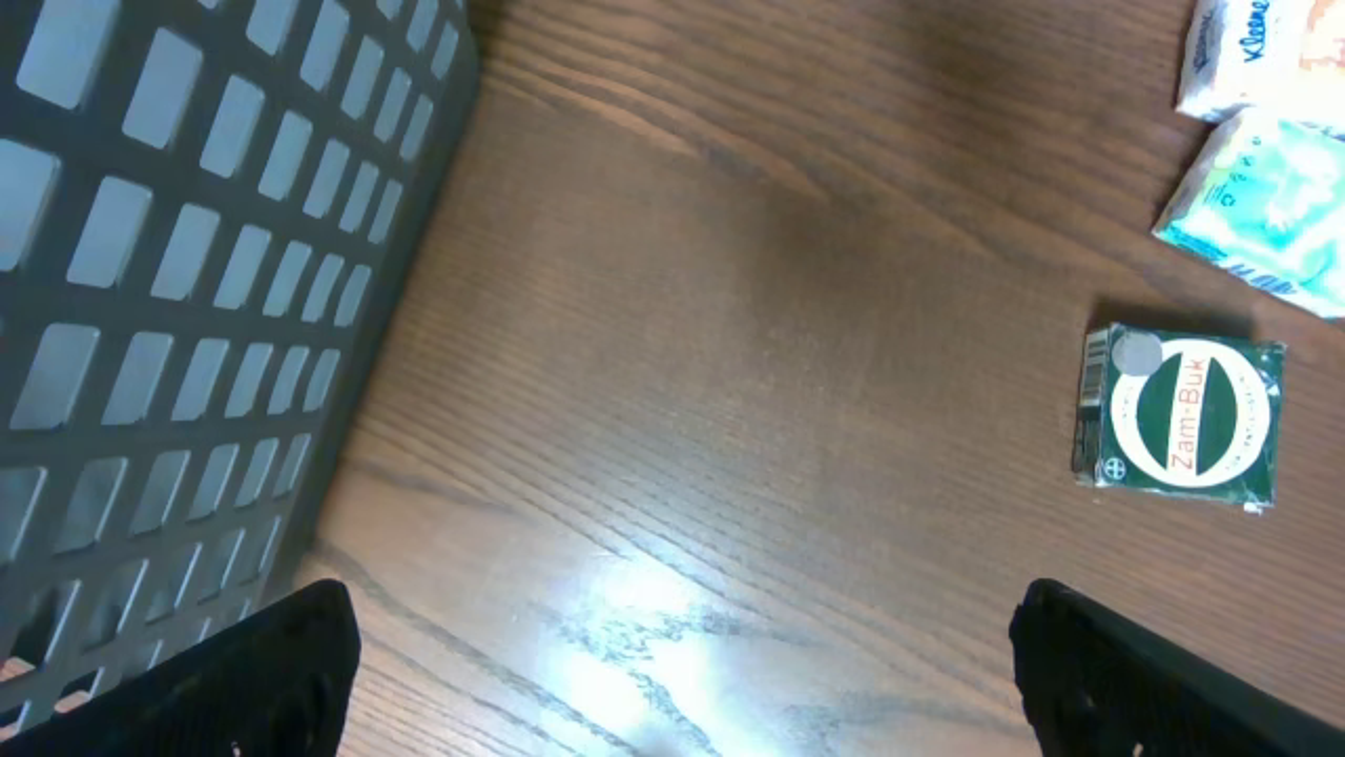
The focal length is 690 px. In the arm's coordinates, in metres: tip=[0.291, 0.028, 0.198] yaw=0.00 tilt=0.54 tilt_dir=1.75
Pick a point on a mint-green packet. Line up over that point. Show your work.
Mint-green packet: pixel (1253, 213)
Spot straight below the gripper: (724, 493)
Error right in the image ≈ 0.199 m
Error up in the image ≈ 0.109 m
Image right, in the arm's axes = (cos(yaw), sin(yaw)) = (cos(0.00), sin(0.00)) = (1.000, 0.000)
Image up, in the arm's axes = (-sin(yaw), cos(yaw)) = (0.000, 1.000)
Move = error right × image right + error up × image up = 0.199 × (1.000, 0.000) + 0.109 × (0.000, 1.000) = (0.199, 0.109) m
New position = tip + move = (0.291, 0.028) + (0.199, 0.109) = (0.490, 0.137) m
Length of the move = √(0.199² + 0.109²) = 0.227 m
Lined up before moving (within 0.02 m)? 0.227 ≥ 0.02, so no
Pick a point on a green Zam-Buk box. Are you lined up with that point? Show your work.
Green Zam-Buk box: pixel (1180, 390)
Spot straight below the gripper: (724, 493)
Error right in the image ≈ 0.173 m
Error up in the image ≈ 0.044 m
Image right, in the arm's axes = (cos(yaw), sin(yaw)) = (cos(0.00), sin(0.00)) = (1.000, 0.000)
Image up, in the arm's axes = (-sin(yaw), cos(yaw)) = (0.000, 1.000)
Move = error right × image right + error up × image up = 0.173 × (1.000, 0.000) + 0.044 × (0.000, 1.000) = (0.173, 0.044) m
New position = tip + move = (0.291, 0.028) + (0.173, 0.044) = (0.464, 0.072) m
Length of the move = √(0.173² + 0.044²) = 0.179 m
Lined up (within 0.02 m)? 0.179 ≥ 0.02, so no
